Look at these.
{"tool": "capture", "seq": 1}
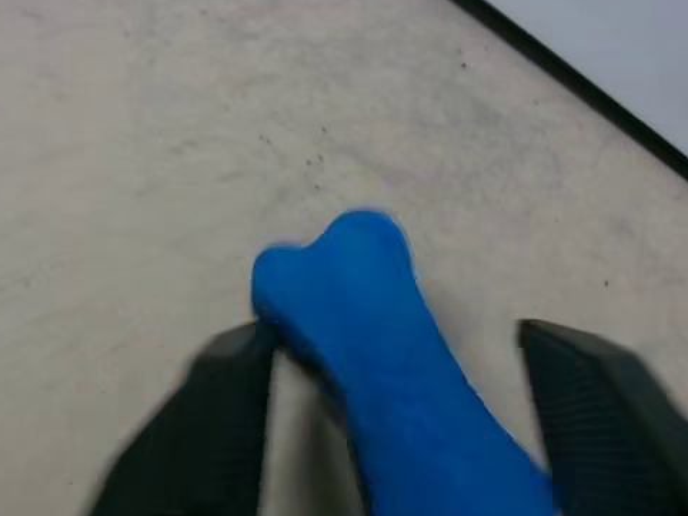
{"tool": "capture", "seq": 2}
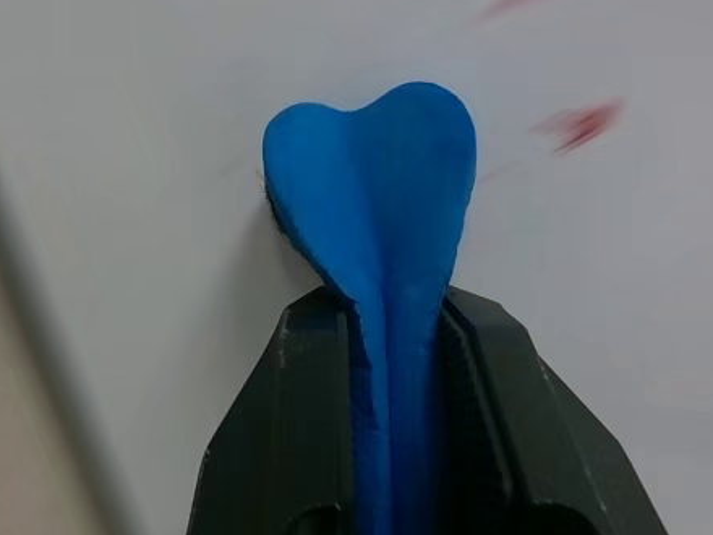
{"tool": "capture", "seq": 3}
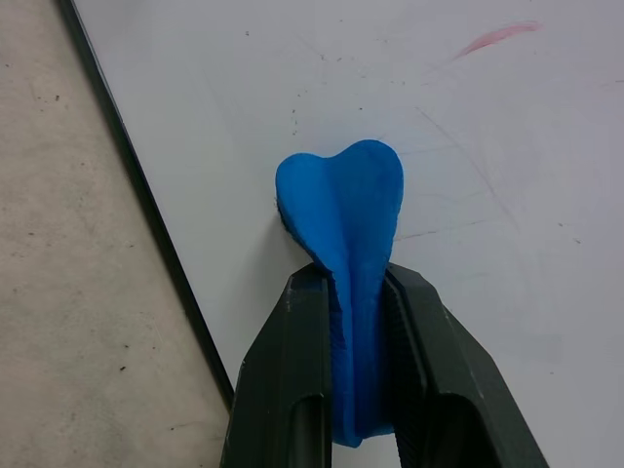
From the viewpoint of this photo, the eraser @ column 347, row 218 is 95 millimeters away.
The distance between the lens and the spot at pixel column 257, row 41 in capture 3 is 116 millimeters.
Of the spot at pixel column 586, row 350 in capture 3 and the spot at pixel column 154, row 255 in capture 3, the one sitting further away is the spot at pixel column 154, row 255 in capture 3.
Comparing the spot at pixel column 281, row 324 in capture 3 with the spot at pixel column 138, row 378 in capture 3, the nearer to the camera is the spot at pixel column 281, row 324 in capture 3.
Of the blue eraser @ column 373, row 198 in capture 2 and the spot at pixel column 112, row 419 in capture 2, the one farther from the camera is the spot at pixel column 112, row 419 in capture 2.
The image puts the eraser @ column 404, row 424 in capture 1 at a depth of 99 millimeters.
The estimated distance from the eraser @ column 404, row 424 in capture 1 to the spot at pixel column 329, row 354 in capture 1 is 19 millimeters.
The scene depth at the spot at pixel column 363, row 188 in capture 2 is 98 millimeters.
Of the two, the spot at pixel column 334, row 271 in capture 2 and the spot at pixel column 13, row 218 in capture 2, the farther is the spot at pixel column 13, row 218 in capture 2.
